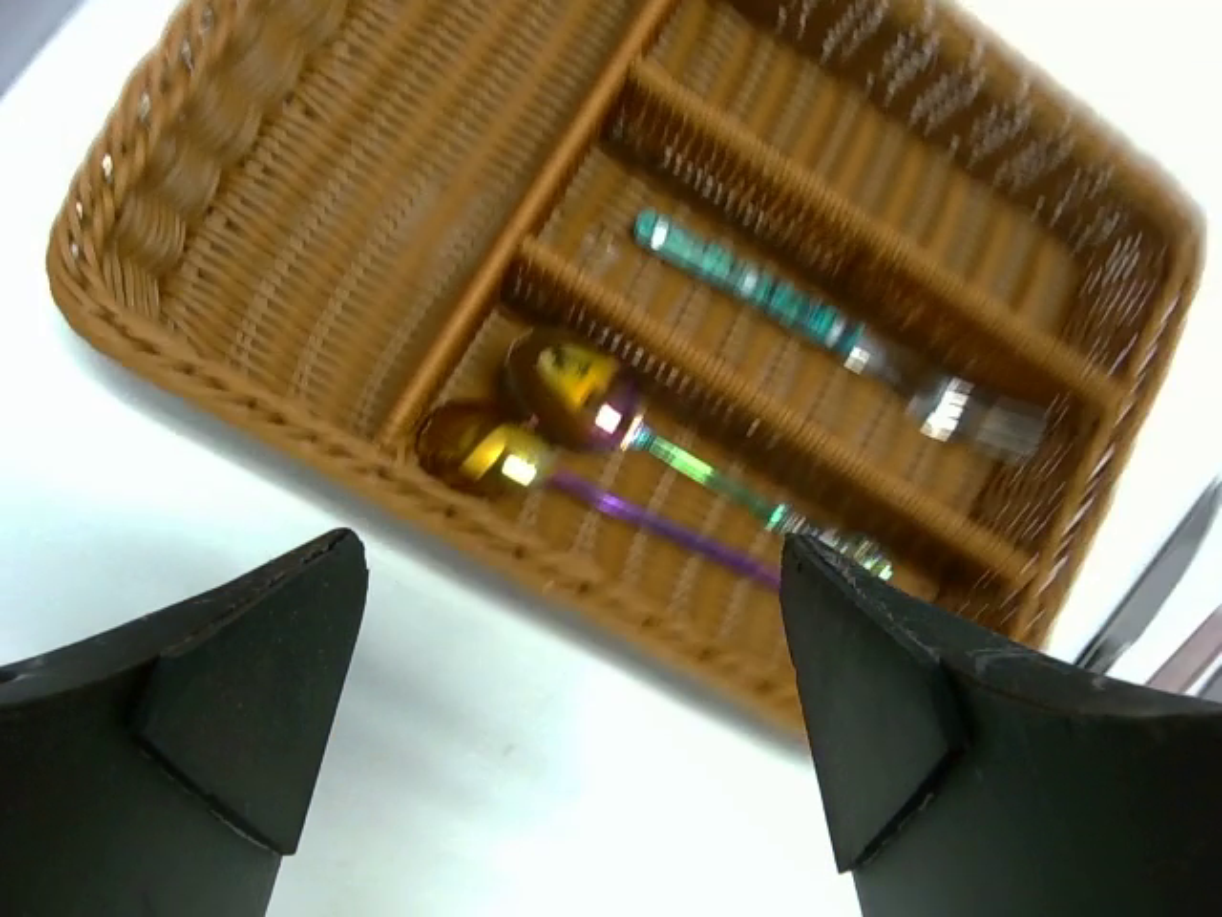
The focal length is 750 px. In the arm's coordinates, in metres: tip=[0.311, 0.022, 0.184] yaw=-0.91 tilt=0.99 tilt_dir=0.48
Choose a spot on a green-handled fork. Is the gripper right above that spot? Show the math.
Green-handled fork: at (820, 325)
Spot straight below the gripper: (495, 540)
Gap right in the image ~ 0.154 m
Gap up in the image ~ 0.099 m
Image right, in the arm's axes = (cos(yaw), sin(yaw)) = (cos(-0.91), sin(-0.91)) = (0.614, -0.790)
Image up, in the arm's axes = (-sin(yaw), cos(yaw)) = (0.790, 0.614)
Move = gap right * image right + gap up * image up = 0.154 * (0.614, -0.790) + 0.099 * (0.790, 0.614) = (0.173, -0.061) m
New position = tip + move = (0.311, 0.022) + (0.173, -0.061) = (0.484, -0.039) m
Length of the move = sqrt(0.173**2 + (-0.061)**2) = 0.183 m
Lined up (within 0.02 m)? 0.183 >= 0.02, so no
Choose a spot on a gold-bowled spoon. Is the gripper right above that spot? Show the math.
Gold-bowled spoon: at (478, 451)
Spot straight below the gripper: (495, 540)
Gap right in the image ~ -0.002 m
Gap up in the image ~ 0.035 m
Image right, in the arm's axes = (cos(yaw), sin(yaw)) = (cos(-0.91), sin(-0.91)) = (0.614, -0.790)
Image up, in the arm's axes = (-sin(yaw), cos(yaw)) = (0.790, 0.614)
Move = gap right * image right + gap up * image up = -0.002 * (0.614, -0.790) + 0.035 * (0.790, 0.614) = (0.026, 0.023) m
New position = tip + move = (0.311, 0.022) + (0.026, 0.023) = (0.337, 0.045) m
Length of the move = sqrt(0.026**2 + 0.023**2) = 0.035 m
Lined up (within 0.02 m)? 0.035 >= 0.02, so no
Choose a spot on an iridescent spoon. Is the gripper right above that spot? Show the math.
Iridescent spoon: at (575, 392)
Spot straight below the gripper: (495, 540)
Gap right in the image ~ 0.033 m
Gap up in the image ~ 0.057 m
Image right, in the arm's axes = (cos(yaw), sin(yaw)) = (cos(-0.91), sin(-0.91)) = (0.614, -0.790)
Image up, in the arm's axes = (-sin(yaw), cos(yaw)) = (0.790, 0.614)
Move = gap right * image right + gap up * image up = 0.033 * (0.614, -0.790) + 0.057 * (0.790, 0.614) = (0.065, 0.009) m
New position = tip + move = (0.311, 0.022) + (0.065, 0.009) = (0.376, 0.031) m
Length of the move = sqrt(0.065**2 + 0.009**2) = 0.066 m
Lined up (within 0.02 m)? 0.066 >= 0.02, so no
